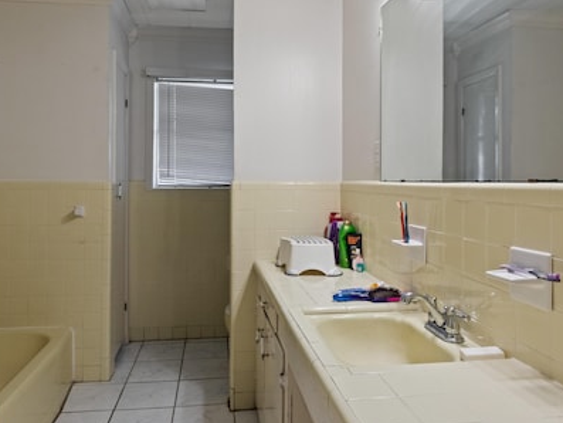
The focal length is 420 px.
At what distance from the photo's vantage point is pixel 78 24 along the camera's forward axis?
2470 millimetres

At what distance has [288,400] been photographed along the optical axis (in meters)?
1.40

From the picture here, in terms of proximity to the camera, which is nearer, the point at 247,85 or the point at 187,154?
the point at 247,85

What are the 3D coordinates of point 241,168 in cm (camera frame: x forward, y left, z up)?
(227, 22, 25)

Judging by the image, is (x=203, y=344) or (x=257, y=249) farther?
(x=203, y=344)

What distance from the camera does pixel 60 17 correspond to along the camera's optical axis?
2.45 meters

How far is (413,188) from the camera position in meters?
1.49

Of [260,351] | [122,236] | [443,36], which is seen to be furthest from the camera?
[122,236]

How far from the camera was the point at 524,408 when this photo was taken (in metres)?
0.80

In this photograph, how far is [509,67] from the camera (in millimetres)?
1069

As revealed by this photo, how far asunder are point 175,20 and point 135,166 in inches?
45.8

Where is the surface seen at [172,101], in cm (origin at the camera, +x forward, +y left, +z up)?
(326, 88, 89)

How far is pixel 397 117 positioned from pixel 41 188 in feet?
7.03

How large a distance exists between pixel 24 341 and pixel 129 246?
0.96m

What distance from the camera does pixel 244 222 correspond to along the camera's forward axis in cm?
228

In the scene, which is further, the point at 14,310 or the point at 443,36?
the point at 14,310

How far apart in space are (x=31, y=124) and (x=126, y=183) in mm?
815

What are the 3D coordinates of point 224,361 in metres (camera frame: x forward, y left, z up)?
(2.96, 0.40, -1.02)

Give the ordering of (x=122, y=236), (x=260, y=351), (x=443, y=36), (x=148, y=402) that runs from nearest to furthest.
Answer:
(x=443, y=36)
(x=260, y=351)
(x=148, y=402)
(x=122, y=236)

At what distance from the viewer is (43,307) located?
259cm

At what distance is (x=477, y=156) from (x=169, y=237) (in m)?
2.56

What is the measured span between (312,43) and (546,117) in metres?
1.59

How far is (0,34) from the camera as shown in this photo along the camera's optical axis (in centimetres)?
240
